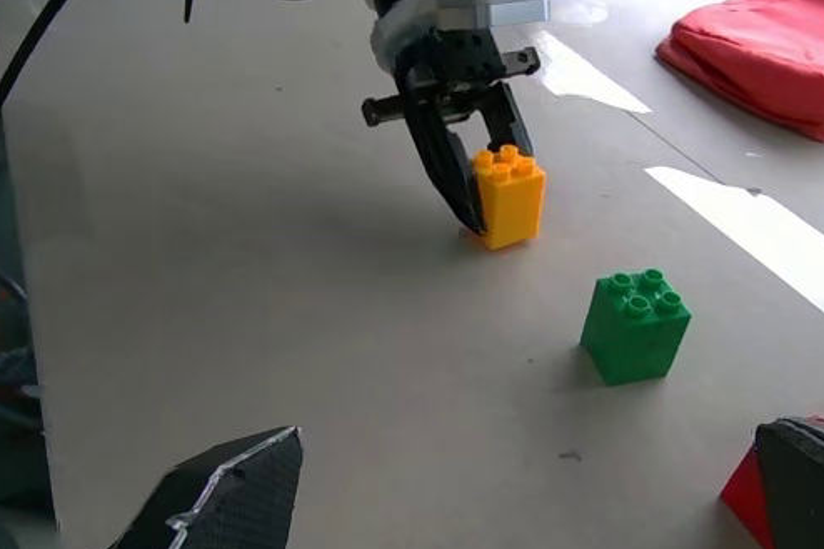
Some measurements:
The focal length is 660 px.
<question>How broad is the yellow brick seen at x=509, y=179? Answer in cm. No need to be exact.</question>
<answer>3</answer>
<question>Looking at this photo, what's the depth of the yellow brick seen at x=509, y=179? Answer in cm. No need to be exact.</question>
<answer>33</answer>
